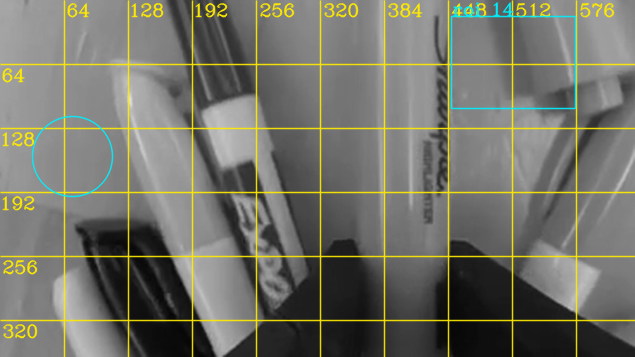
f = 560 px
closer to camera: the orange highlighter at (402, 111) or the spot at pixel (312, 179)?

orange highlighter at (402, 111)

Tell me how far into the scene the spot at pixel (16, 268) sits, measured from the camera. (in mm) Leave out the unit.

121

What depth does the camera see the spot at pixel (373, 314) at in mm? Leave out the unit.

95

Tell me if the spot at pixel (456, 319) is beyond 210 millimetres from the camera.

no

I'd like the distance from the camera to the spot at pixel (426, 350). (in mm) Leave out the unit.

93

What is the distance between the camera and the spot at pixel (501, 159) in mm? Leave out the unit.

107

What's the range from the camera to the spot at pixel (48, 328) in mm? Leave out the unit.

121

